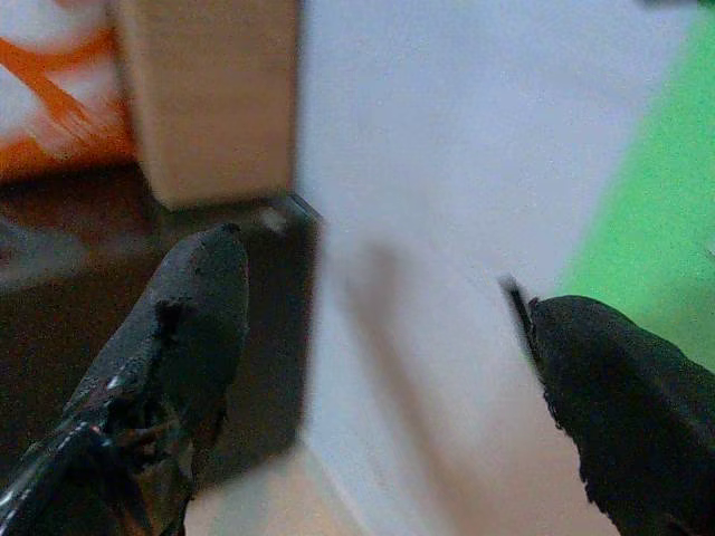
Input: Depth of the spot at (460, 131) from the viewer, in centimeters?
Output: 37 cm
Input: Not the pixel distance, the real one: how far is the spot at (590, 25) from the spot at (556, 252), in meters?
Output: 0.14 m
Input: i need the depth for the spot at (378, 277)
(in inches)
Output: 21 in
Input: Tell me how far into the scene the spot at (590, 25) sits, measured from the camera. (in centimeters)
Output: 26 cm
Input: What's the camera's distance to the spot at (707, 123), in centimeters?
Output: 23 cm
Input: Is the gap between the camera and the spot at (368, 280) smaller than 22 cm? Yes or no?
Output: no
